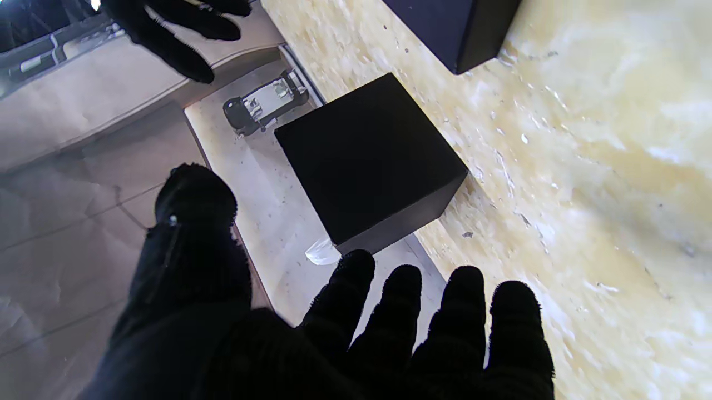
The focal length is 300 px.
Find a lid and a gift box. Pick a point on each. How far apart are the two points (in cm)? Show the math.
Lid: at (456, 28), depth ≈ 16.4 cm
Gift box: at (369, 164), depth ≈ 30.0 cm
Offset across the image ≈ 6.8 cm
Depth offset = 30.0 − 16.4 = 13.6 cm
Total distance = √(offset across the image² + depth offset²) = √(6.8² + 13.6²) = 15.2 cm
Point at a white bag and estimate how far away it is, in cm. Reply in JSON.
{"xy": [322, 254], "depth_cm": 28.2}
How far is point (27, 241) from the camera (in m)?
0.634
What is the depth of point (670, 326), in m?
0.172
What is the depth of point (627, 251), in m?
0.175
